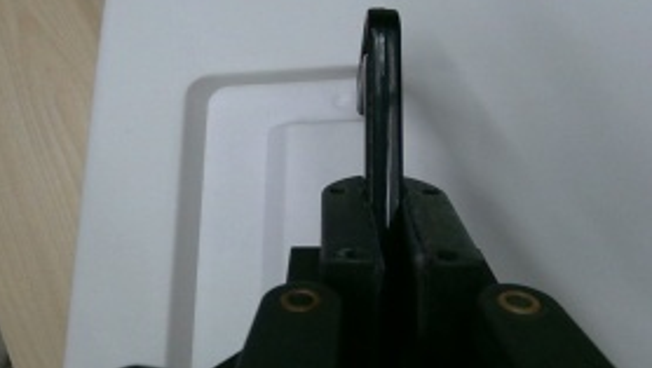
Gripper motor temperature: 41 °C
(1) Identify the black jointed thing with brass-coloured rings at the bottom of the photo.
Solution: It is the robot's gripper.
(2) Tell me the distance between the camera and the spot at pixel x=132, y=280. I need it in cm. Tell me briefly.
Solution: Roughly 13 cm from the viewpoint.
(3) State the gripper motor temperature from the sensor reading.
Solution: The gripper motor temperature is 41 °C.
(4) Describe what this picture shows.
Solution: A black gripper holds a thin dark object on edge above a white surface with recessed outlines, with light wood-look material visible at the left.
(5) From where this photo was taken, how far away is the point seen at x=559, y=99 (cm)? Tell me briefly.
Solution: Roughly 12 cm from the viewpoint.
